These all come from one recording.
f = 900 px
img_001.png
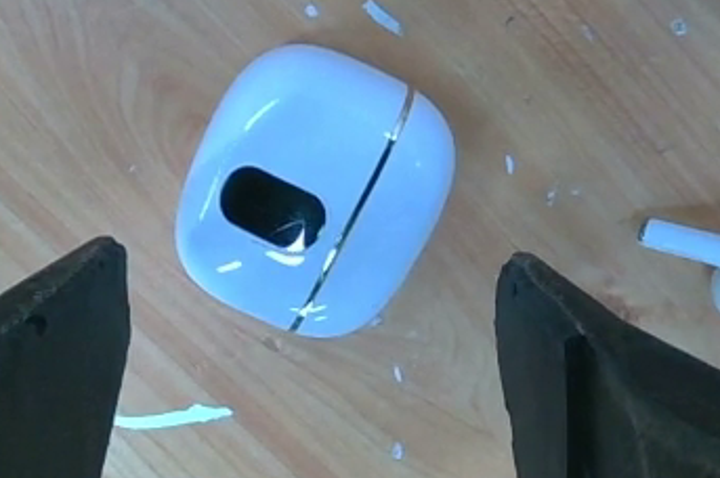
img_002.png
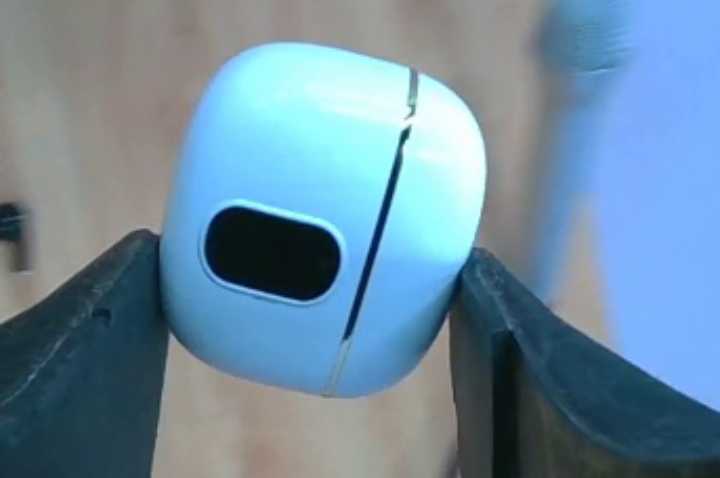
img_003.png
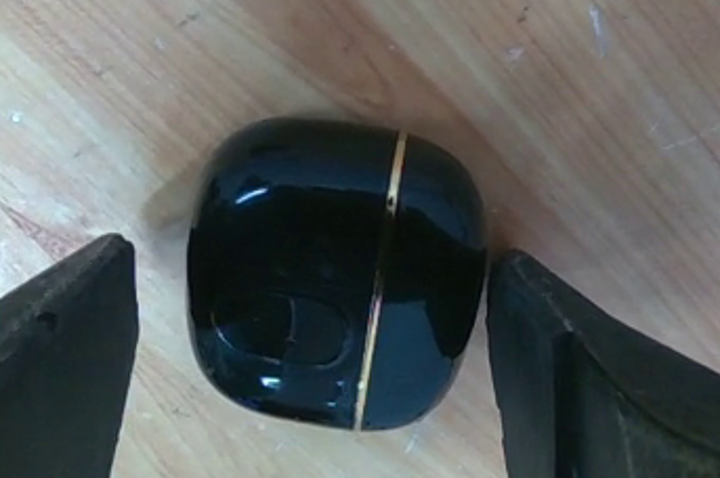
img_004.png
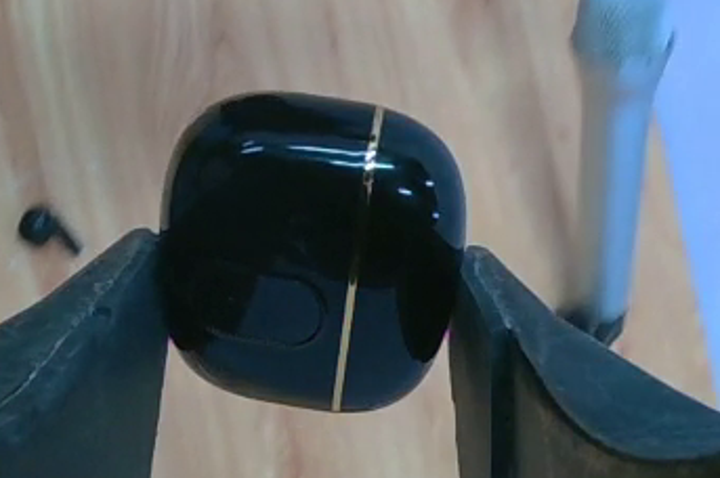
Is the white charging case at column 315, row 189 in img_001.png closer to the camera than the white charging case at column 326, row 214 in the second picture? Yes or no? No.
